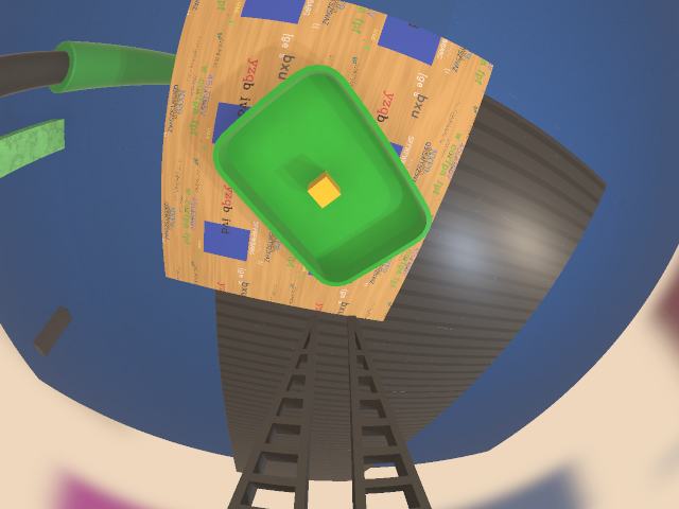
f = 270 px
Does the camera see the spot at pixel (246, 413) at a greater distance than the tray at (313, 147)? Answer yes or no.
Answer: Yes
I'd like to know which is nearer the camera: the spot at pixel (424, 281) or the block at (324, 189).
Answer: The block at (324, 189)
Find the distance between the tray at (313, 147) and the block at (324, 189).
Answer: 58 mm
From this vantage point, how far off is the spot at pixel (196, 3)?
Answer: 214 mm
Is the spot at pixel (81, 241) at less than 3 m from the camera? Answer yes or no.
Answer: Yes
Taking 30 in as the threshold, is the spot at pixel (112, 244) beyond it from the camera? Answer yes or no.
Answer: Yes
